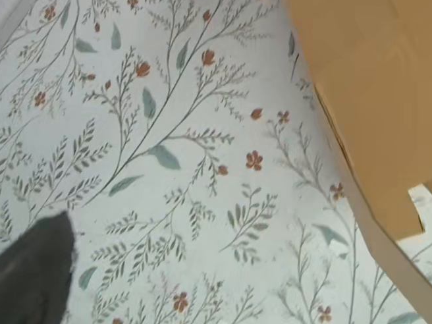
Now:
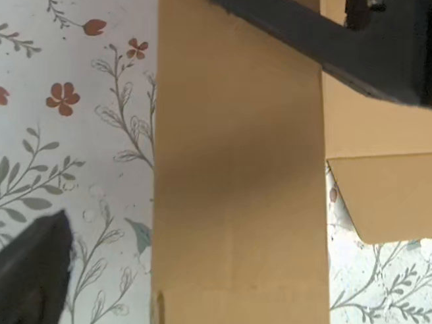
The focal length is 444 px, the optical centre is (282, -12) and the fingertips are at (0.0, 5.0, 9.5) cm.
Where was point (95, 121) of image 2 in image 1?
[275, 168]
